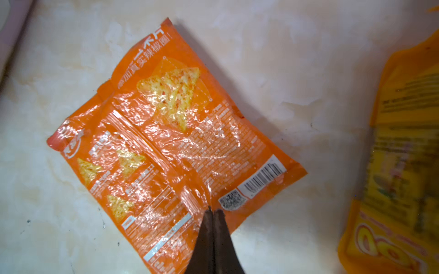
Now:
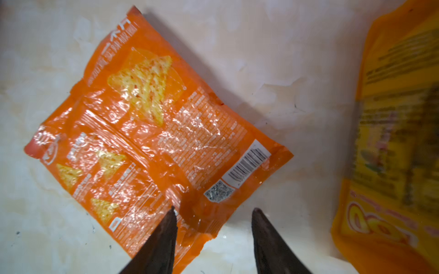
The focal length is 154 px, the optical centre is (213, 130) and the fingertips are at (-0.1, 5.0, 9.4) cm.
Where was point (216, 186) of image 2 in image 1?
[231, 194]
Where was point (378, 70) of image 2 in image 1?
[394, 100]
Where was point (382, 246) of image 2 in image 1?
[389, 270]
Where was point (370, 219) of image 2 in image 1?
[380, 242]
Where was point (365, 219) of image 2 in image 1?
[374, 242]
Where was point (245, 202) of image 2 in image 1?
[255, 213]
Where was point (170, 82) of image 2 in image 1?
[198, 93]
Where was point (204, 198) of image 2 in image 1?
[218, 204]
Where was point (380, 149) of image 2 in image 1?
[394, 176]
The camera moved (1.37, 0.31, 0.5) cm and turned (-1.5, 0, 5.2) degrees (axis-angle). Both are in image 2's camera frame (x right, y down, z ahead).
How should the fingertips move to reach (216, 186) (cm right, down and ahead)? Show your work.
Match in image 1: (231, 194)
Lens distortion: small
With the camera's turn undone = (231, 194) rotated by (1.5, 0, -5.2) degrees = (236, 187)
Disparity in x = 236 - 216 = 20 px
Pixels from centre = 236 - 213 = 23 px
Depth = (focal length × move right - pixels from centre × move ahead) / disparity = (154 × 1.37 - 23 × 0.5) / 20 = (210.98 - 11.5) / 20 = 199.48 / 20 = 10.0 cm
Right of the camera ≈ 0.2 cm
Down from the camera ≈ 3.4 cm
From the fingertips = (right, down, depth) - fingertips = (0.2, 3.4, 10.0) - (-0.1, 5.0, 9.4) = (0.3, -1.6, 0.6) cm
Is that point where the fingertips would close? maybe
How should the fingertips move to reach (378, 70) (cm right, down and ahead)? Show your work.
Match in image 1: (394, 100)
Lens distortion: small
With the camera's turn undone = (394, 100) rotated by (1.5, 0, -5.2) degrees = (392, 79)
Disparity in x = 392 - 378 = 14 px
Pixels from centre = 392 - 213 = 179 px
Depth = (focal length × move right - pixels from centre × move ahead) / disparity = (154 × 1.37 - 179 × 0.5) / 14 = (210.98 - 89.5) / 14 = 121.48 / 14 = 8.7 cm
Right of the camera ≈ 9.4 cm
Down from the camera ≈ -3.2 cm
From the fingertips = (right, down, depth) - fingertips = (9.4, -3.2, 8.7) - (-0.1, 5.0, 9.4) = (9.5, -8.2, -0.7) cm
Is that point where the fingertips would close? no
